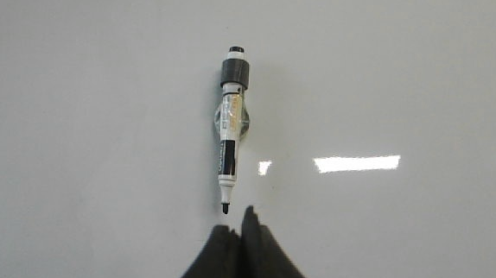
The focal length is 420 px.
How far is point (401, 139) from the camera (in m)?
0.369
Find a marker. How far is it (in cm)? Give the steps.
Position in the image: (235, 73)
Edges: (232, 191), (234, 47)
Span in the image = sqrt((234 - 232)^2 + (191 - 47)^2) = 144 px
Physical span: about 11.9 cm
Depth = focal length * physical span / span in the image = 420 * 11.9 / 144 = 34.7 cm
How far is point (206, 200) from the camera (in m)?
0.359
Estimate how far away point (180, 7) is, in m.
0.383
